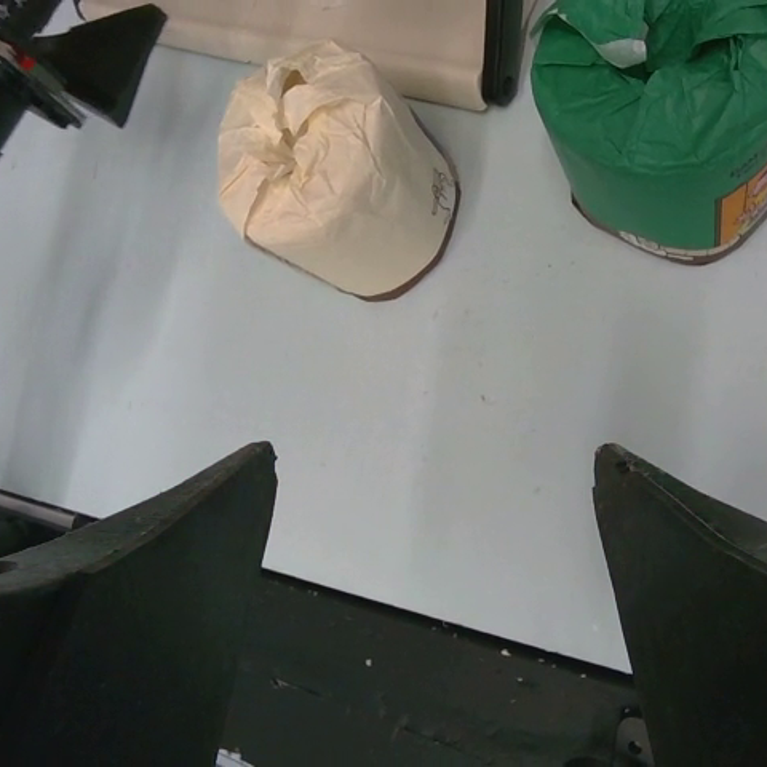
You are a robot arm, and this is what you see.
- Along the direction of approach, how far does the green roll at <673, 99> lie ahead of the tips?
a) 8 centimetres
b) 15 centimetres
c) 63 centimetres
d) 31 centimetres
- b
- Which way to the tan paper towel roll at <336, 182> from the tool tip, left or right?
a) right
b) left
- b
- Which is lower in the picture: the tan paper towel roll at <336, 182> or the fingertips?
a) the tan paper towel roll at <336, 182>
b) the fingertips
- b
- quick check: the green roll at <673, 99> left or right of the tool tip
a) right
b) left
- a
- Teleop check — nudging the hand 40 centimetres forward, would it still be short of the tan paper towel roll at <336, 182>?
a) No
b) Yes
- a
